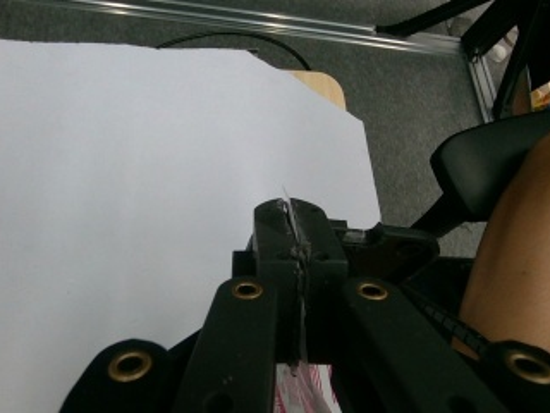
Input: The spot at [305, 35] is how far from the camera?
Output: 124.6 centimeters
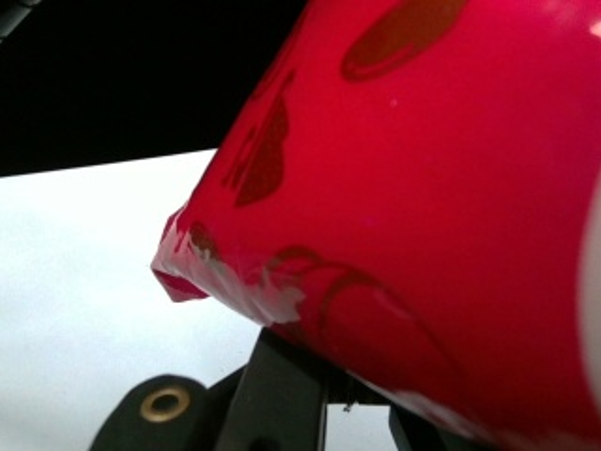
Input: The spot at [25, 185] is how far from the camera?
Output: 35.7 centimeters
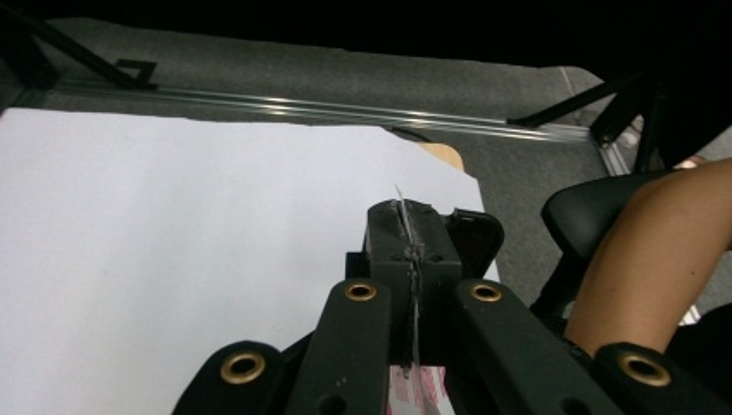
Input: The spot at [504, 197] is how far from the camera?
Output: 124.7 centimeters
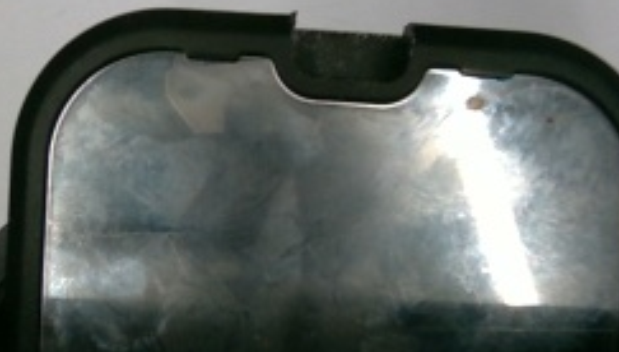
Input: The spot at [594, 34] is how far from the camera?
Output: 19.4 centimeters
